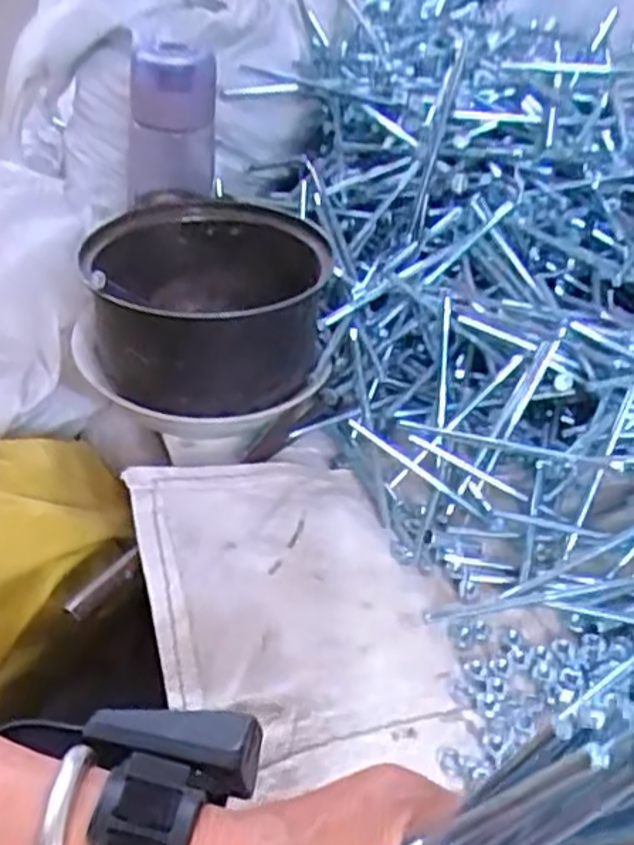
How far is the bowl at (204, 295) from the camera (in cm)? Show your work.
Edges: (78, 265), (331, 265)
Actual size ≈ 17.7 cm
Size in pixels = 331 - 78 = 253 px
Focal length ≈ 830 px
Distance = focal length * actual size / size in pixels = 830 * 17.7 / 253 = 58.1 cm
